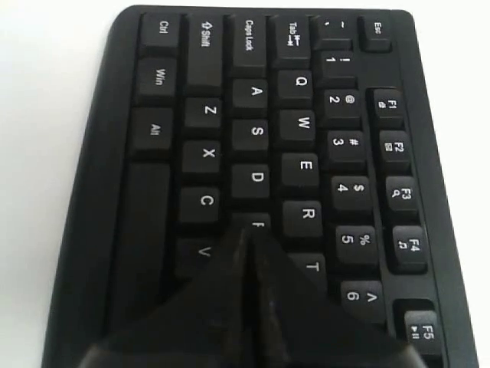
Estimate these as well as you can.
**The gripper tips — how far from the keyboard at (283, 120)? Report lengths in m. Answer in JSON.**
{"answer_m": 0.063}

